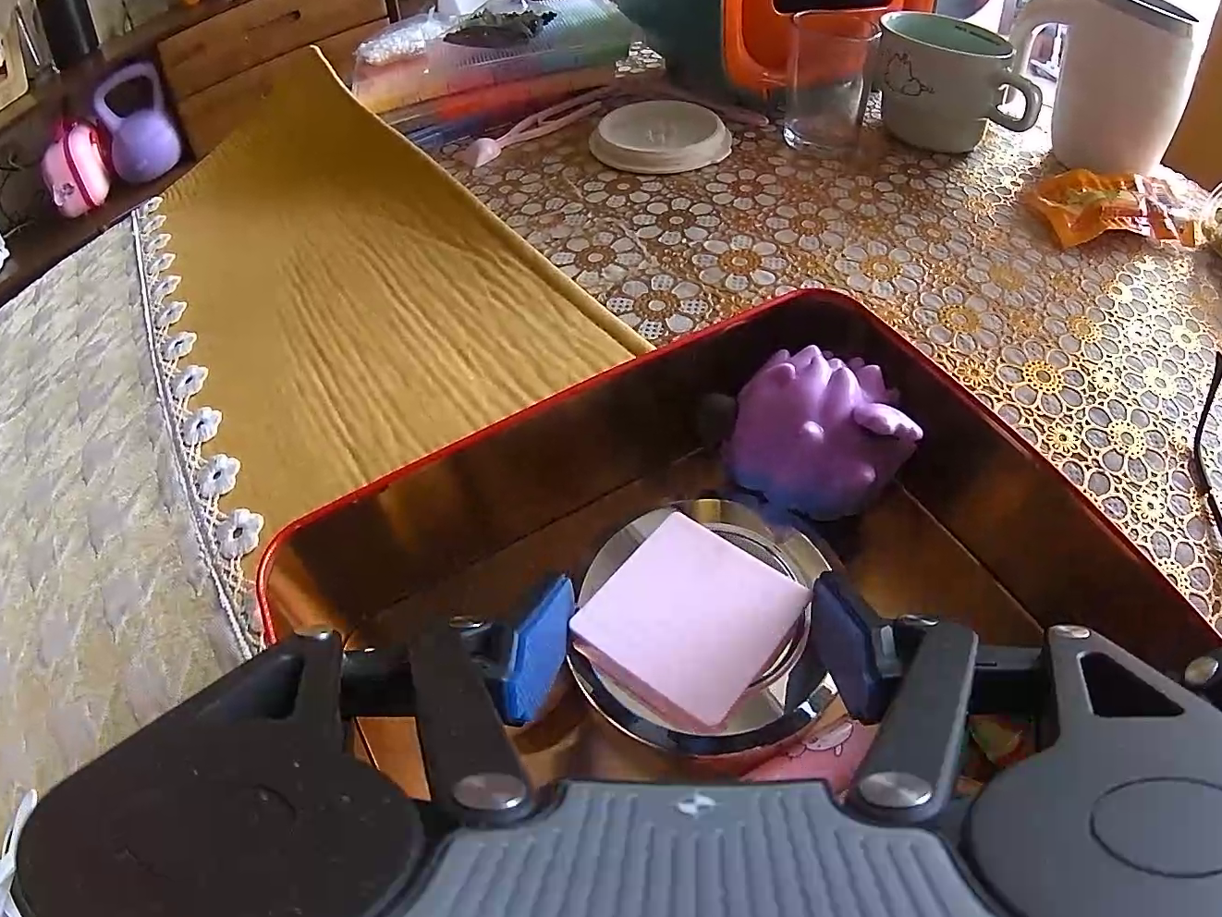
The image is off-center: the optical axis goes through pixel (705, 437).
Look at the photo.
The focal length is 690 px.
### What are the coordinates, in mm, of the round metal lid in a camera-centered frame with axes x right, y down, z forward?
21, 69, 150

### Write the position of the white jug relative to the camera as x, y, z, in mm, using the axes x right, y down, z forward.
261, -210, 322

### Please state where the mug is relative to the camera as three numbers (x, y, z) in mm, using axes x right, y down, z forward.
149, -197, 352

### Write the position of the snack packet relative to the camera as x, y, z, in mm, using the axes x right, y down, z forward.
237, -121, 331

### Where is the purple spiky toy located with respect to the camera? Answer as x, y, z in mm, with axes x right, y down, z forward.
32, 6, 175

